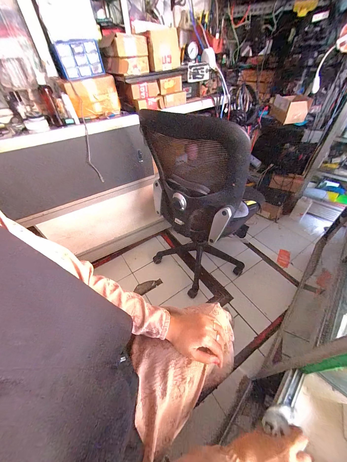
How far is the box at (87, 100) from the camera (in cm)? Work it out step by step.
Edge pixels: (58, 86), (114, 79)
Real span: about 24.1 cm
Span in pixels = sqrt((114 - 58)^2 + (86 - 79)^2) = 56 px
Focal length: about 180 px
Depth = focal length * real span / span in pixels = 180 * 24.1 / 56 = 77.5 cm
